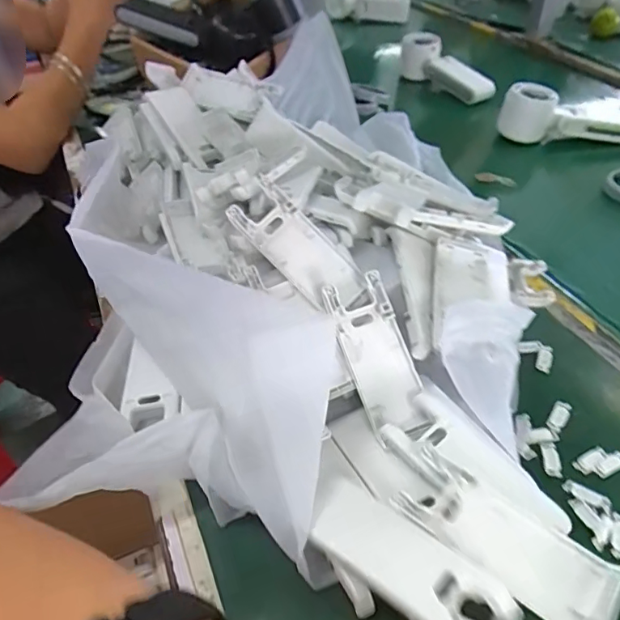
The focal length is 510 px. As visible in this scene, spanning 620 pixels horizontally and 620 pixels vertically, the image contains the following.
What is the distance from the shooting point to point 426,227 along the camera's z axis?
1.245ft

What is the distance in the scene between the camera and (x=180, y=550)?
0.284 m

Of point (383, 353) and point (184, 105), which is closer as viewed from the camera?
point (383, 353)

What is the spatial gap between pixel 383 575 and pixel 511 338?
154 mm

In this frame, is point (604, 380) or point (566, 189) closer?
point (604, 380)

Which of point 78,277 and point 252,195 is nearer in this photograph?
point 252,195

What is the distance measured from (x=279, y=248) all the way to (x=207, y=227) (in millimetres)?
57

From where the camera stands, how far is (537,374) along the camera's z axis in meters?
0.356

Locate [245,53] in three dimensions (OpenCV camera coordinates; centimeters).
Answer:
(-8.0, -31.8, 63.3)

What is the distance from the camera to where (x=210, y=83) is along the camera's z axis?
19.87 inches

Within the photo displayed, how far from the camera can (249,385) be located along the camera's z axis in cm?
27.8

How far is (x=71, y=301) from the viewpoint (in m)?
0.750

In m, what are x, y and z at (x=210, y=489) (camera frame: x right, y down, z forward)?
(-0.055, 0.099, 0.282)

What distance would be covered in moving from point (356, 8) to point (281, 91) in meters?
0.656

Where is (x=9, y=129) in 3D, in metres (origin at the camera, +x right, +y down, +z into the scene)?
(-0.452, -0.271, 0.765)

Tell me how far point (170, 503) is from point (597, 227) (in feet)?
2.150

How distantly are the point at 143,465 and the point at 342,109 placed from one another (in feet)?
1.274

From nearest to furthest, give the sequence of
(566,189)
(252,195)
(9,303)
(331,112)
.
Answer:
1. (252,195)
2. (331,112)
3. (566,189)
4. (9,303)

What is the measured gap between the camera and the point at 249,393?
279 mm

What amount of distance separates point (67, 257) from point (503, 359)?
2.230 feet

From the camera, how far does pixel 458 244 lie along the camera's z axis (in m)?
0.371

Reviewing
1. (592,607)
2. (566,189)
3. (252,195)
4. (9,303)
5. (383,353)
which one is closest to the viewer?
(592,607)

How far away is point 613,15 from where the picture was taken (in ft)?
2.674
